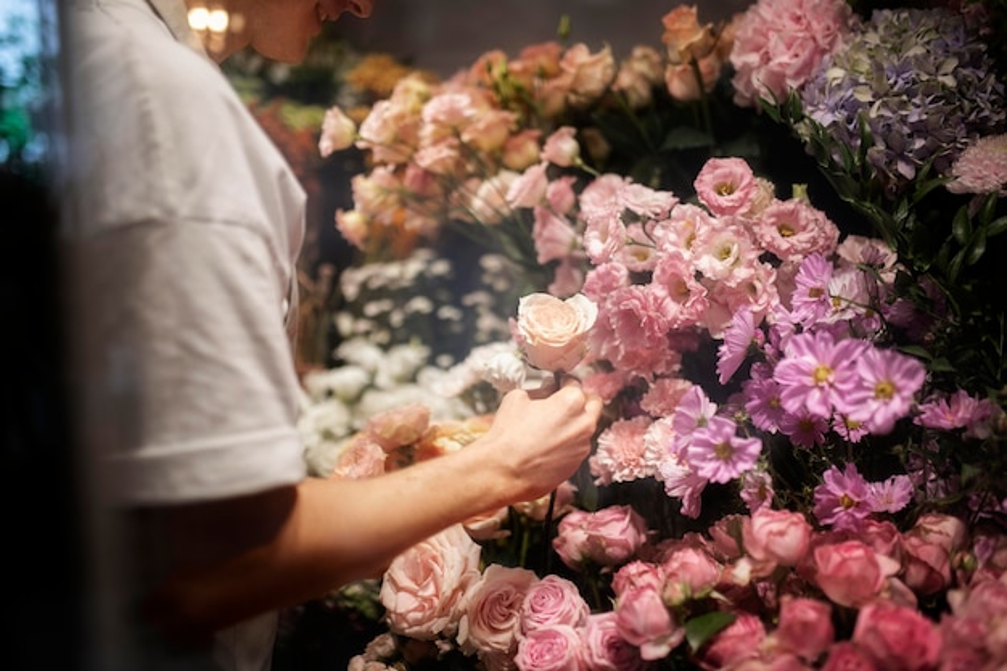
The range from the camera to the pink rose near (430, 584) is 1133 mm.
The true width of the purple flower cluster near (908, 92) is 159 mm.
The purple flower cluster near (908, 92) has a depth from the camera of 1164 mm.
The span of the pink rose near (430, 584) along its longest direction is 96 mm.
